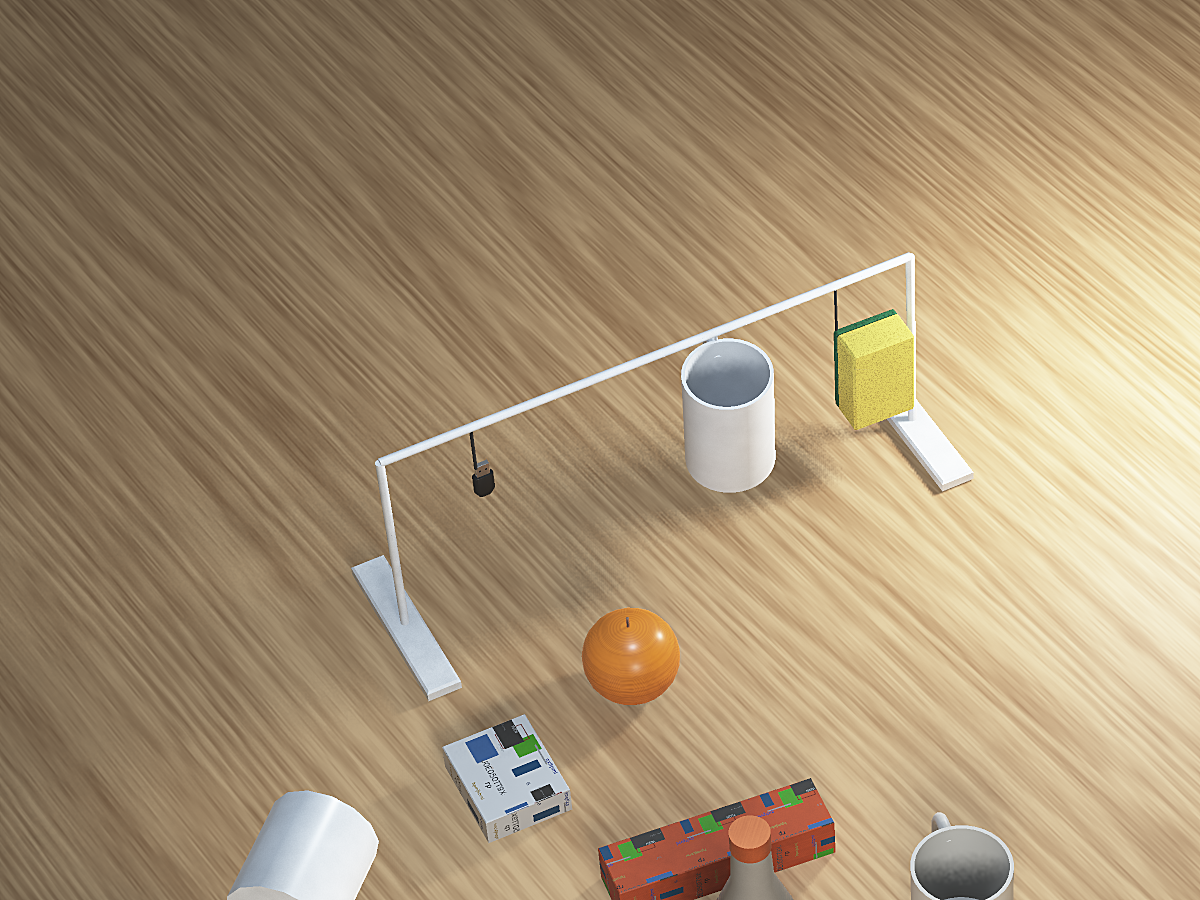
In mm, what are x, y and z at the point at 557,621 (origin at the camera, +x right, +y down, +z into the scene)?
(-35, 143, 3182)

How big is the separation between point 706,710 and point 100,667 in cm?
50.8

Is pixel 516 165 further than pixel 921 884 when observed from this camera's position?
Yes

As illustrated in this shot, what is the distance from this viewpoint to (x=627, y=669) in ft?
10.051

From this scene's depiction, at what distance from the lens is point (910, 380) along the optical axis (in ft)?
10.521

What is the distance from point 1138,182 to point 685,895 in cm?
90.7

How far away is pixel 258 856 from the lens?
249.8cm

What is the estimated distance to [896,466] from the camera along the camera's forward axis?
3.279 m

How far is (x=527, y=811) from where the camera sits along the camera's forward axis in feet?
9.905

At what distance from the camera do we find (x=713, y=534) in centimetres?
323.8

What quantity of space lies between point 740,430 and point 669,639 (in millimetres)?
179

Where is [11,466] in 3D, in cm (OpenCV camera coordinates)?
(-51.5, 1.4, 335.1)

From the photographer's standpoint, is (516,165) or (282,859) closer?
(282,859)

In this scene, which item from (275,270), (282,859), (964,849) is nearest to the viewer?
(282,859)

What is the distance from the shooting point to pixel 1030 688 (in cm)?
309.7

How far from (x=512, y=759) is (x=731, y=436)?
0.317 m

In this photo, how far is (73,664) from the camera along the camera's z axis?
10.453 feet
